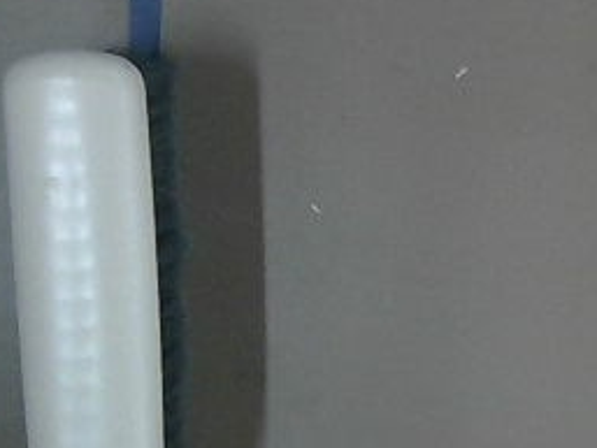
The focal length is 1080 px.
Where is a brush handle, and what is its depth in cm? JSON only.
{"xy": [77, 105], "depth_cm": 27.9}
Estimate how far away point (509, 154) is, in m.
0.332
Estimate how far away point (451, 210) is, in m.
0.336
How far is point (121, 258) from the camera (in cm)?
28.8
